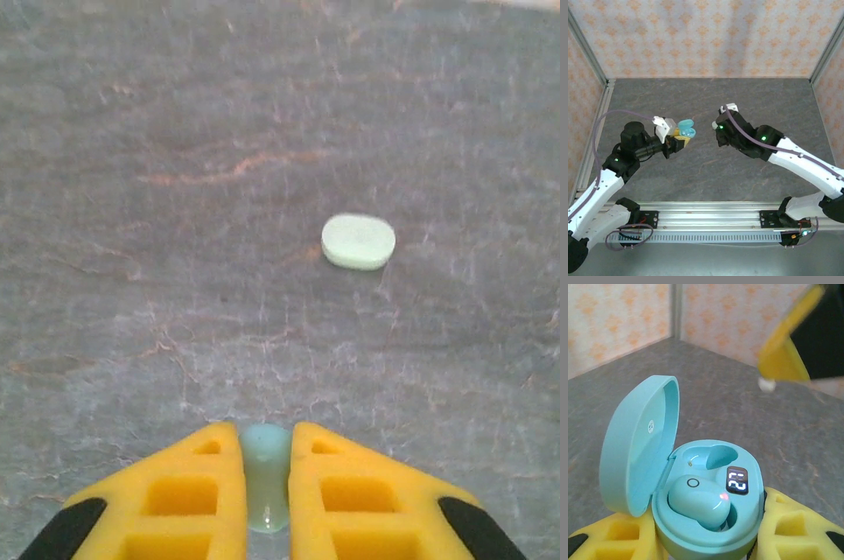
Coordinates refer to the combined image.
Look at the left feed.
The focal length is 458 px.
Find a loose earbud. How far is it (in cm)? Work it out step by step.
Position in the image: (265, 469)
Edges: (265, 424), (265, 532)
Size in the image = 532 - 424 = 108 px
True size ~ 2.1 cm
Depth = focal length * true size / size in the image = 458 * 2.1 / 108 = 8.9 cm
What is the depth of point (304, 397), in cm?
34.9
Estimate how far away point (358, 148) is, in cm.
43.1
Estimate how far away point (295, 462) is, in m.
0.075
